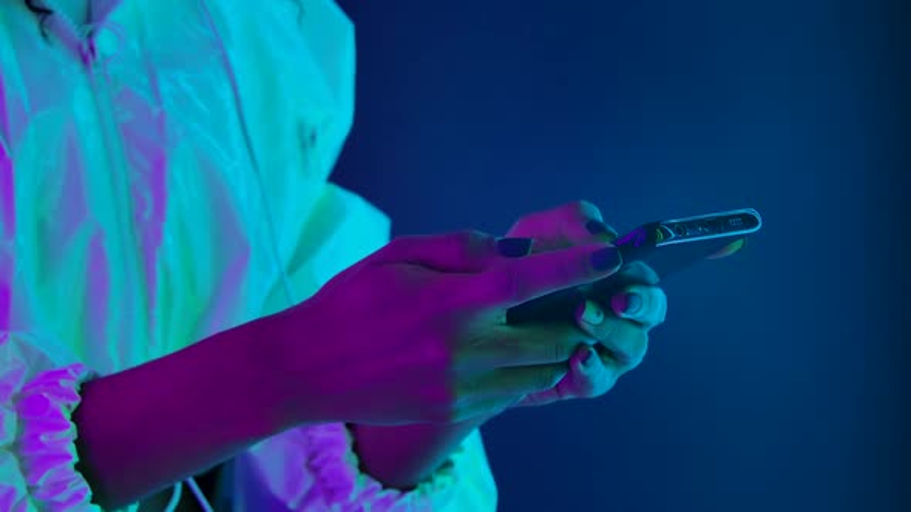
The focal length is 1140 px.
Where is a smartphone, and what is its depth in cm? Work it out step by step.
Position in the image: (655, 255)
Edge pixels: (507, 320), (757, 212)
Apparent span = sqrt((757 - 507)^2 + (320 - 212)^2) = 272 px
Physical span ≈ 13.0 cm
Depth = focal length * physical span / apparent span = 1140 * 13.0 / 272 = 54.5 cm
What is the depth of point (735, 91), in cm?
80.6
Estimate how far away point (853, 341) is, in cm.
77.9
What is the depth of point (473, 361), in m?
0.516
